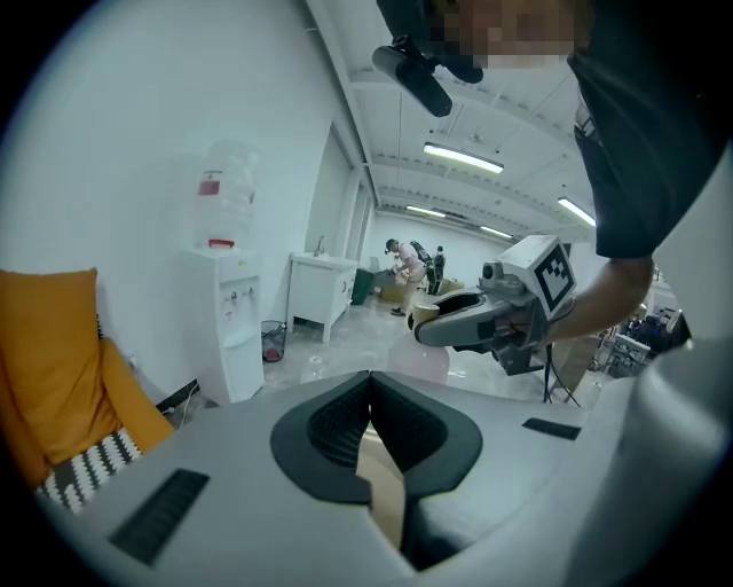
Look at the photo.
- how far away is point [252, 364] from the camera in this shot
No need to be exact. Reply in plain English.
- The camera is separated from point [252, 364] by 89 cm.
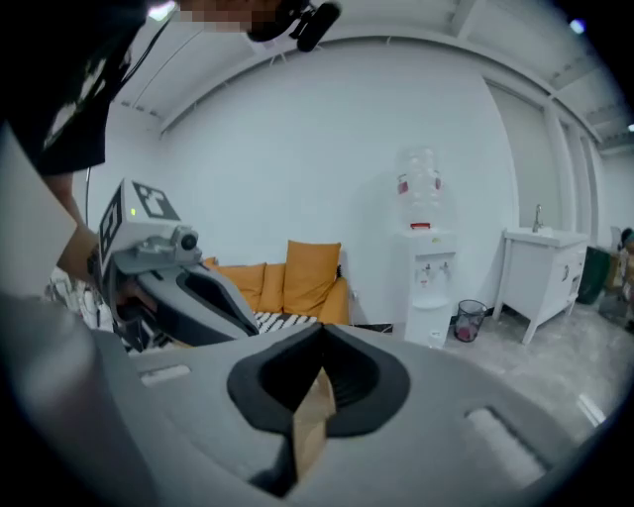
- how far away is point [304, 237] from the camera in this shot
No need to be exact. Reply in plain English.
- The camera is separated from point [304, 237] by 122 cm.
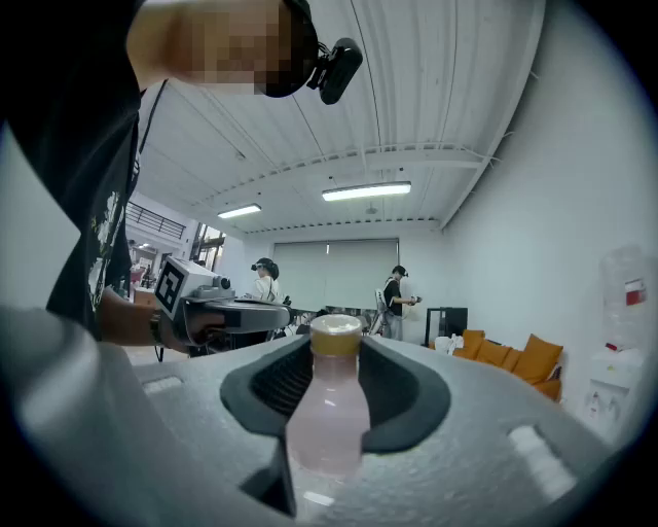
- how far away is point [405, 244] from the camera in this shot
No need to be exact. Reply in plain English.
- The camera is separated from point [405, 244] by 354 cm.
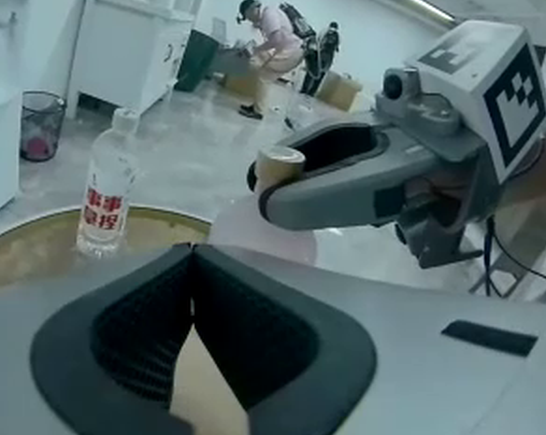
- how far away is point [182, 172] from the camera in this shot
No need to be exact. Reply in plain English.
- The camera is separated from point [182, 172] by 157 cm.
